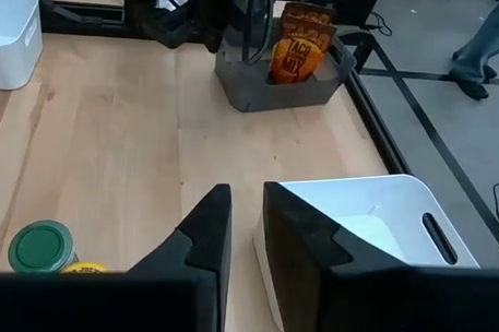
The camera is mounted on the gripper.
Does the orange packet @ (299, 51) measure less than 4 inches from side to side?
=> yep
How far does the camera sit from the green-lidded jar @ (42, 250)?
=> 10.3 inches
